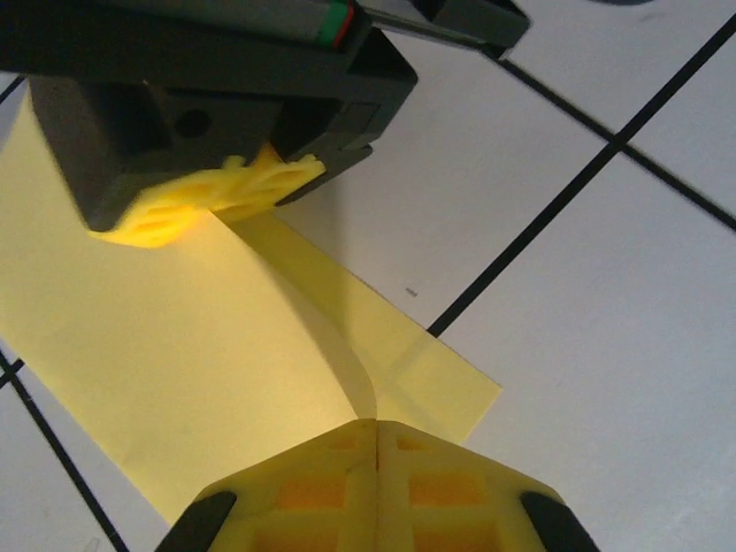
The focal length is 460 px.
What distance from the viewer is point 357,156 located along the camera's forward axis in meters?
0.108

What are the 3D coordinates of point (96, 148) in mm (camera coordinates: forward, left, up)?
(76, 45, 22)

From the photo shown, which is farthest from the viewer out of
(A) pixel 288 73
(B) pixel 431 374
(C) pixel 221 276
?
(C) pixel 221 276

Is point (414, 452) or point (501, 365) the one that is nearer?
point (414, 452)

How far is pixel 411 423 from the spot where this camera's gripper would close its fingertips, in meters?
0.042

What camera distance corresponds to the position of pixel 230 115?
0.071m

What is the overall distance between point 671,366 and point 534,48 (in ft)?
0.344

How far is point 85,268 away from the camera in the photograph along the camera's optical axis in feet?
0.553

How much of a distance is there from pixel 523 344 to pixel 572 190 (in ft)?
0.159

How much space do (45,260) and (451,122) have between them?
15.9 cm

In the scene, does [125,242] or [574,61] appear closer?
[125,242]

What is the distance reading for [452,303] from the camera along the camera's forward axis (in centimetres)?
13.7

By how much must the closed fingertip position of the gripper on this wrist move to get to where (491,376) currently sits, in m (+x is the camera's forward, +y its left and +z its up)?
(0.037, -0.035, 0.006)

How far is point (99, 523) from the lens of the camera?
5.86 inches

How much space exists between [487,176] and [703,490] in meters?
0.102

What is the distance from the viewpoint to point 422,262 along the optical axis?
0.463ft

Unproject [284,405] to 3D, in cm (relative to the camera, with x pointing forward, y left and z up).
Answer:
(14.3, 2.5, -4.0)

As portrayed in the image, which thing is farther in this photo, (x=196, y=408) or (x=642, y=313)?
(x=196, y=408)

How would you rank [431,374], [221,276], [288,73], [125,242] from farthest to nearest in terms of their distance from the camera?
[221,276]
[431,374]
[125,242]
[288,73]

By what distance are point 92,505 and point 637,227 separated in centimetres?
19.3

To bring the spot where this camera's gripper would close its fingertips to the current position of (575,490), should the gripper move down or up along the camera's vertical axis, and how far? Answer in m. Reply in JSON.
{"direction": "down", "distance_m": 0.023}

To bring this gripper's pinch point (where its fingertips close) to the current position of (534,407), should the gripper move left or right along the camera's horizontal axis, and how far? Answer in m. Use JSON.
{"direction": "right", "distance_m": 0.046}

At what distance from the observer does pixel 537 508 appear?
0.060 metres

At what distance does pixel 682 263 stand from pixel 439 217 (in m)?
0.069

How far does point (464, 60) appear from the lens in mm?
151

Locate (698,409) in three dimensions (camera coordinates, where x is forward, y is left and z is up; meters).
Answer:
(0.118, -0.087, -0.034)

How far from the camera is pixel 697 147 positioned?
13.0cm
